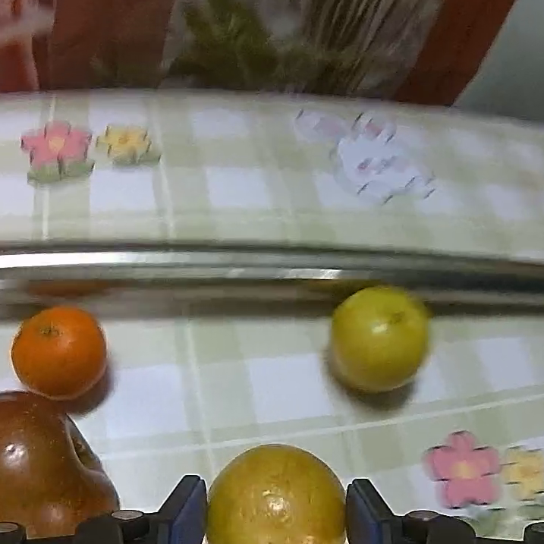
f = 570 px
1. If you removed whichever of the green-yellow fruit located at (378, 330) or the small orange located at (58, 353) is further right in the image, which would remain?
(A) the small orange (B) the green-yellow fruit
(A)
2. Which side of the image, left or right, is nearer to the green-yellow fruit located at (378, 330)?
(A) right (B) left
(A)
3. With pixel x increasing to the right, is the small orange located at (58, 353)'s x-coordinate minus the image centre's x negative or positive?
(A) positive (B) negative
(B)
